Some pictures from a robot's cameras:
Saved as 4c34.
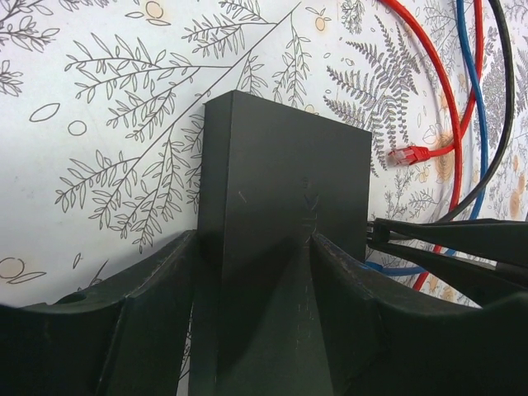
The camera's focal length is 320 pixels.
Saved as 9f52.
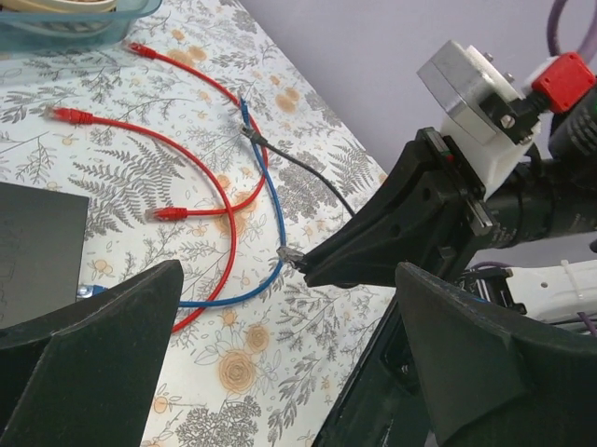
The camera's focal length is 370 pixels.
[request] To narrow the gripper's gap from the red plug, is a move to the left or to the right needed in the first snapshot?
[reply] right
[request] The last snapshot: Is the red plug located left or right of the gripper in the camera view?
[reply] left
